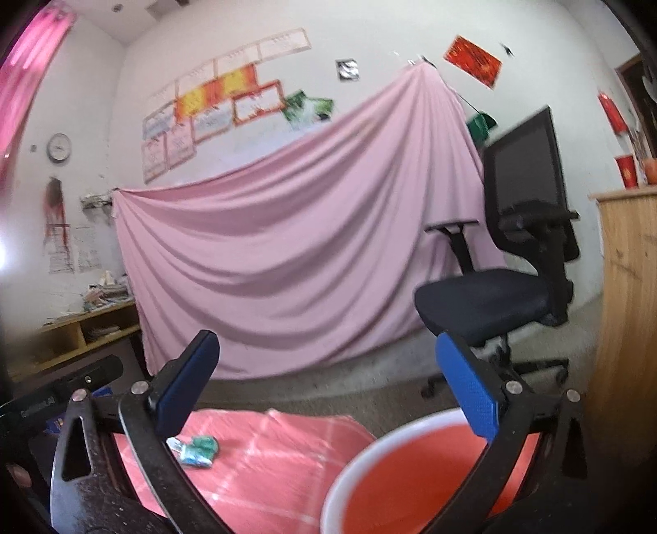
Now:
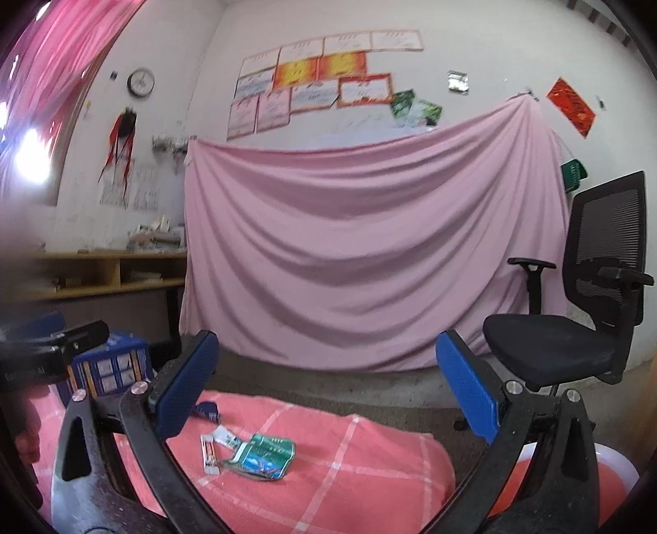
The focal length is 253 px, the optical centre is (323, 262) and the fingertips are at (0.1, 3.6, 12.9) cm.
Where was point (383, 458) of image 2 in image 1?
[286, 442]
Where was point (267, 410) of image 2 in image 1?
[204, 418]
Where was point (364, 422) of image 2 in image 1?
[277, 415]
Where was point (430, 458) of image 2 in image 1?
[332, 438]
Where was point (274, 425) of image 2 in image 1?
[208, 428]
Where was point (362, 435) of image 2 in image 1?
[272, 426]
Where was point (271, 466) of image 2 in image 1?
[202, 458]
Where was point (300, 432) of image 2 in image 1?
[226, 430]
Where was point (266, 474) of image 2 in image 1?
[199, 464]
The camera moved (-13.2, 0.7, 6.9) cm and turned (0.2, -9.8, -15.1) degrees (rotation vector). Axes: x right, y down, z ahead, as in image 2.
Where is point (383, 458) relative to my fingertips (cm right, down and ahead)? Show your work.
Same point in image 1: (286, 442)
Lens distortion: too large to triangulate
Depth ≈ 21.6 cm
Right of the camera ≈ 6.8 cm
Down from the camera ≈ 22.3 cm
From the fingertips = (right, down, depth) − fingertips = (6.8, 22.3, 21.6) − (0.1, 3.6, 12.9) = (6.7, 18.7, 8.7) cm
Would the fingertips close on that exact spot? no
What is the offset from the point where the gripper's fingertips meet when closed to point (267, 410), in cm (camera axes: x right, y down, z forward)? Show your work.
Same point in image 1: (204, 418)
Lens distortion: too large to triangulate
Depth ≈ 30.8 cm
Right of the camera ≈ -7.9 cm
Down from the camera ≈ 21.2 cm
From the fingertips = (right, down, depth) − fingertips = (-7.9, 21.2, 30.8) − (0.1, 3.6, 12.9) = (-8.0, 17.6, 17.9) cm
Would the fingertips close on that exact spot? no
